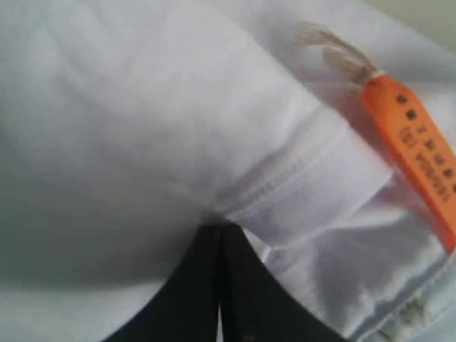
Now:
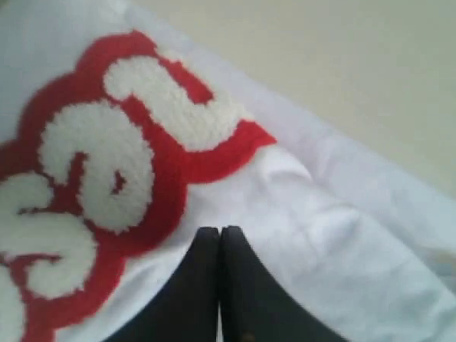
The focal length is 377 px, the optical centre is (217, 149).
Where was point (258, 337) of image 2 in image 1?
on the gripper
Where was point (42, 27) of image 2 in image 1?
out of view
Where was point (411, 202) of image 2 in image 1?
out of view
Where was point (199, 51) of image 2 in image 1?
out of view
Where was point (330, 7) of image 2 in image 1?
out of view
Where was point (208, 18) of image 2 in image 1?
out of view
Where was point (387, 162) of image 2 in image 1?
out of view
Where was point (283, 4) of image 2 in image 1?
out of view
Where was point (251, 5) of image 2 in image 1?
out of view
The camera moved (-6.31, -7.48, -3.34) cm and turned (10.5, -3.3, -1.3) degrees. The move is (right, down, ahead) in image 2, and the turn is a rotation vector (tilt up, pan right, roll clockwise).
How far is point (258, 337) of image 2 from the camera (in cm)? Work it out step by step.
Same point in image 1: it moves with the camera, so can't triangulate
Depth ~ 6.3 cm
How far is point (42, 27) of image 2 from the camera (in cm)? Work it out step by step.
Same point in image 1: out of view, so can't triangulate
Depth ~ 18.7 cm
